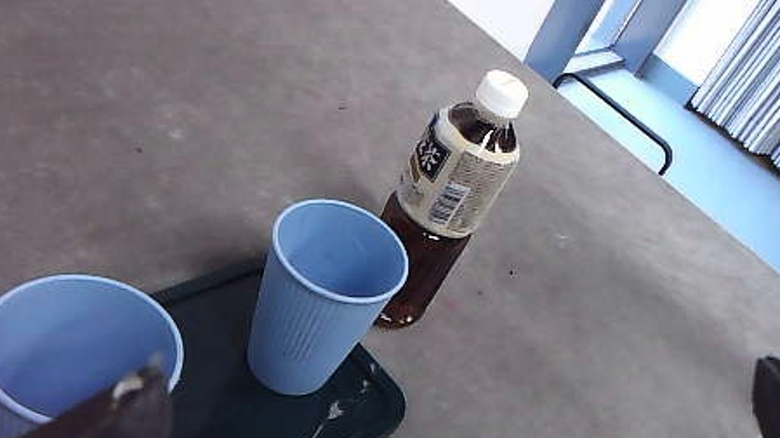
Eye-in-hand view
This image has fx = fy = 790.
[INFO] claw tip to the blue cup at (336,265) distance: 399 mm
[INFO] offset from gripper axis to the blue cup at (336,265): Left 84 mm / down 151 mm
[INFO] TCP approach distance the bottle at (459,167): 383 mm
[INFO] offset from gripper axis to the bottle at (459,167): Left 4 mm / down 91 mm
